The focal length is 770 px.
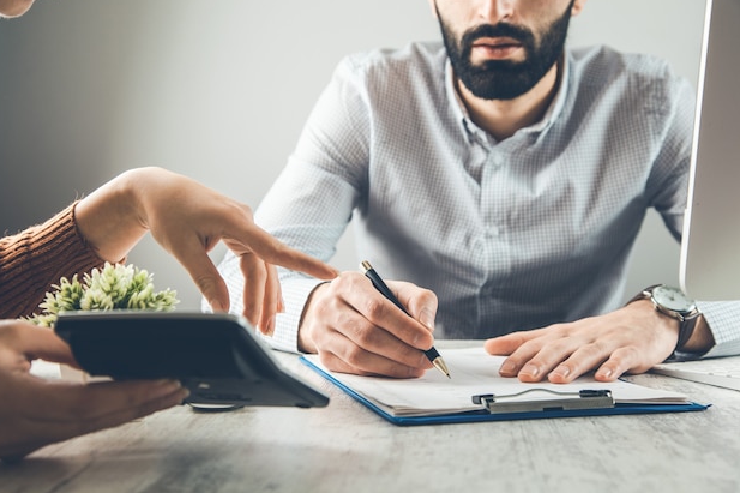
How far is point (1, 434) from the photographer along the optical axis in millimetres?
534

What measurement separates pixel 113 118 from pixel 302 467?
180cm

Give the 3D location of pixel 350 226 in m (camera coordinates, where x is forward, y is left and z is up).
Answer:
(2.24, 0.06, 0.06)

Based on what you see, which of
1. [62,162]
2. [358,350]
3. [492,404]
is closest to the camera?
[492,404]

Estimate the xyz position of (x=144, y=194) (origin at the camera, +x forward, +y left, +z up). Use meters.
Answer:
(0.85, 0.25, 0.06)

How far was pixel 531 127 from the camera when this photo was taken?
1.65m

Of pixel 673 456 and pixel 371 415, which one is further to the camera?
pixel 371 415

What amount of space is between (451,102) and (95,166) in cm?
106

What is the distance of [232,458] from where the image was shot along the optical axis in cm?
58

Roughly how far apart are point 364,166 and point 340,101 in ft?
0.54

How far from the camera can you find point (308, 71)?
2138mm

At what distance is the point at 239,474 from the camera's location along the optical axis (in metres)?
0.54

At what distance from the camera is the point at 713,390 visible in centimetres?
89

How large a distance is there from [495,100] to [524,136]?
0.11m

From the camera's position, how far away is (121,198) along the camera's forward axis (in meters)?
0.90

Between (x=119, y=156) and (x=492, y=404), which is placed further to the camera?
(x=119, y=156)

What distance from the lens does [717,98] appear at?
80cm

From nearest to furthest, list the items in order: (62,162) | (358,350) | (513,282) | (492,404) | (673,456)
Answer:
(673,456), (492,404), (358,350), (513,282), (62,162)

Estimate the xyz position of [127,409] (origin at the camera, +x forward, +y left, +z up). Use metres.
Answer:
(0.56, 0.18, -0.12)

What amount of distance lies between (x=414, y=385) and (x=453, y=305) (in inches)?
34.0

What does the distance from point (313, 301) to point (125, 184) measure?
0.41 metres

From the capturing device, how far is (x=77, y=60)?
2.12 metres

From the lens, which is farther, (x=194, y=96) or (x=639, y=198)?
(x=194, y=96)
